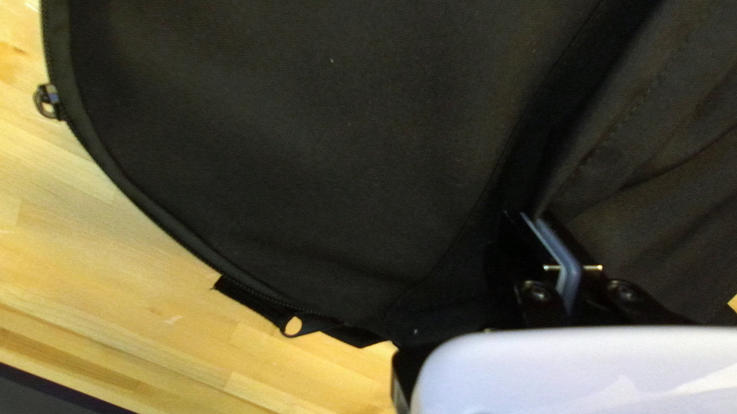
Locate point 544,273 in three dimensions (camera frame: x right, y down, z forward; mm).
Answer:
(50, 19, 119)

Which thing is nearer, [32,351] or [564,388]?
[564,388]

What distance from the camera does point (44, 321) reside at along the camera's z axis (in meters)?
0.380

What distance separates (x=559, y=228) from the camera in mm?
140

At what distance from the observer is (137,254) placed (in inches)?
13.85

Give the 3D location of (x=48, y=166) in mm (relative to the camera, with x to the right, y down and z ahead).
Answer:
(-251, -32, 324)

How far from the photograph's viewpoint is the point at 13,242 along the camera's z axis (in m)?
0.349

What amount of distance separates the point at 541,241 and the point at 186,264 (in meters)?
0.308

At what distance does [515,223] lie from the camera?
144 millimetres

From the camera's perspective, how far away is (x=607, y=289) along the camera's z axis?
0.380 ft

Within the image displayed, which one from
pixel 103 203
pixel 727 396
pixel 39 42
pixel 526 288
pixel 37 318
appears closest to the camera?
pixel 727 396

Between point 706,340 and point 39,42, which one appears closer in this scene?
point 706,340

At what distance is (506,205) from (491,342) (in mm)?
94

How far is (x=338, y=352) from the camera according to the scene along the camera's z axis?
1.267 ft

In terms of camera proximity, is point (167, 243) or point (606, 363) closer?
point (606, 363)

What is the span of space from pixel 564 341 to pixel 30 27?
375mm

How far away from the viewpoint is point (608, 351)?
0.076 m

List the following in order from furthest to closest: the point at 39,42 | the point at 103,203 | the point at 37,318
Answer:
the point at 37,318 > the point at 103,203 > the point at 39,42

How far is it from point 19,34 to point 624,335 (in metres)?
0.388

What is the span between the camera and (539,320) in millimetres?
103

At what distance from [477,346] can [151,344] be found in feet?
1.300

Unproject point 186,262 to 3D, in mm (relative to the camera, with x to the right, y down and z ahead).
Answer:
(-156, 48, 353)
